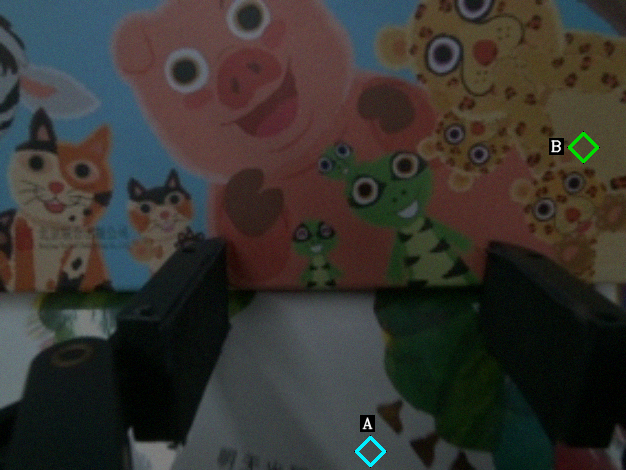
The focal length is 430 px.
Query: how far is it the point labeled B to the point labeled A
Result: About 77 mm apart.
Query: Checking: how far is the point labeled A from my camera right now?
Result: Roughly 92 mm.
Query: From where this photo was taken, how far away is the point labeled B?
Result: Looks like 84 mm.
